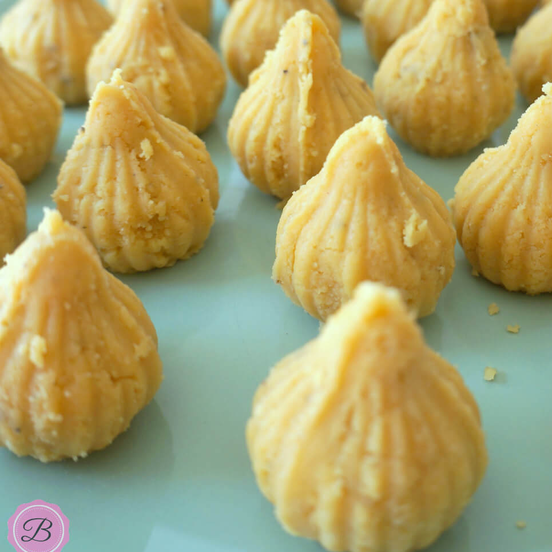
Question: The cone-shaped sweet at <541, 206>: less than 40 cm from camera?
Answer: yes

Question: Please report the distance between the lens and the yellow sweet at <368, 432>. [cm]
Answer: Around 23.0 cm.

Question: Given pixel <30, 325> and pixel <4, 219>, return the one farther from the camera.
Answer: Pixel <4, 219>, I'd say.

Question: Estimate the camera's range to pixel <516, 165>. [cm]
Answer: Roughly 28.7 cm from the viewpoint.

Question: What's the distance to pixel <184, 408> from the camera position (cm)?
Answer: Approximately 27.0 cm.

